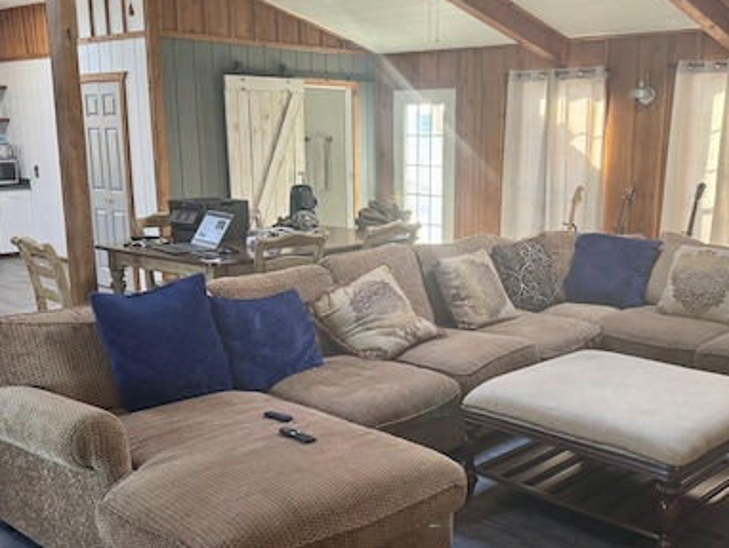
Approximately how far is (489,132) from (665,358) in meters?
4.31

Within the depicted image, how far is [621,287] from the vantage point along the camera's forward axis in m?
4.82

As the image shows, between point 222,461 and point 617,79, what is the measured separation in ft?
19.0

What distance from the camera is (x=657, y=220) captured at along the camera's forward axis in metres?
6.86

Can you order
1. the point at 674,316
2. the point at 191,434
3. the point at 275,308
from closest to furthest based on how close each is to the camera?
the point at 191,434
the point at 275,308
the point at 674,316

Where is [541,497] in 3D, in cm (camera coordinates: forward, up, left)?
(301, -84, -67)

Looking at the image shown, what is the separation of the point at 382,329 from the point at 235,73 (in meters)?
4.92

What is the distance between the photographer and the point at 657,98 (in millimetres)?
6780

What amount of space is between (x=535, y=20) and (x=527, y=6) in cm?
28

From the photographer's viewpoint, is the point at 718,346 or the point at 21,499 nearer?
the point at 21,499

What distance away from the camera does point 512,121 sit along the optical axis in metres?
7.77

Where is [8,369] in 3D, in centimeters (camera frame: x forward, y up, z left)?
(288, -33, 120)

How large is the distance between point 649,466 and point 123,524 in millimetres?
1626

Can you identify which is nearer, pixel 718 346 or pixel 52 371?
pixel 52 371

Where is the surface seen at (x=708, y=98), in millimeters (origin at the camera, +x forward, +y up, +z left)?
(6364, 1396, -2735)

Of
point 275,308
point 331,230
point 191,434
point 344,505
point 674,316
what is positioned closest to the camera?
point 344,505

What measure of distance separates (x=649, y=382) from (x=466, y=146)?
5.47m

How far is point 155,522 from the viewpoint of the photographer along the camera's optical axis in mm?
2161

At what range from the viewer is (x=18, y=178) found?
1016cm

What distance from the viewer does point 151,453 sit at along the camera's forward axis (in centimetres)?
255

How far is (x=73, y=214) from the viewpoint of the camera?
206 inches

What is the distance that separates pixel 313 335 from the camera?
3637 millimetres

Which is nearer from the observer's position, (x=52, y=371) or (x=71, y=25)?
(x=52, y=371)
